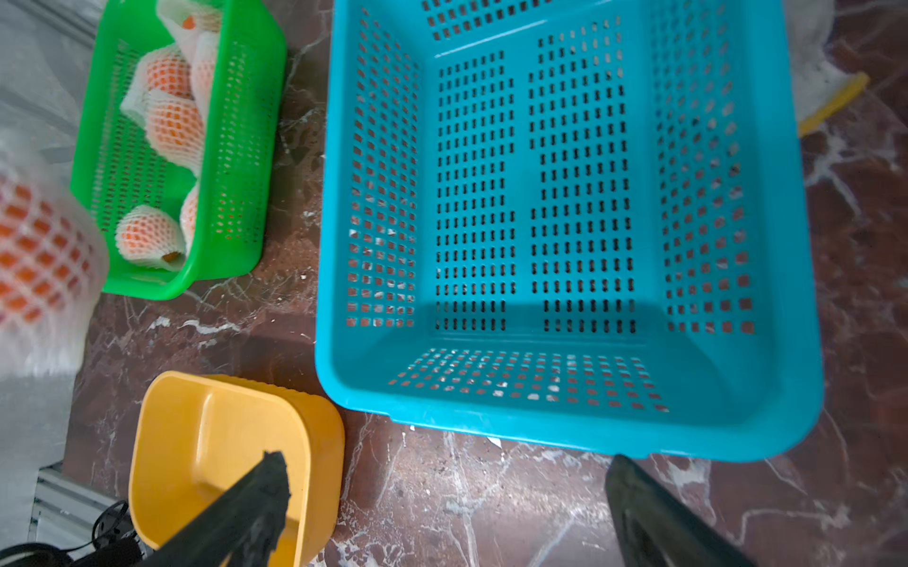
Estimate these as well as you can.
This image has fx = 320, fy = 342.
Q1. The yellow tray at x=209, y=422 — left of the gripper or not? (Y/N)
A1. Y

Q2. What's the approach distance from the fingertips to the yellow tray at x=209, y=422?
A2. 21.9 centimetres

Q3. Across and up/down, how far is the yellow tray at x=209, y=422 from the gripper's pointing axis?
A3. left by 29.3 centimetres; down by 23.1 centimetres

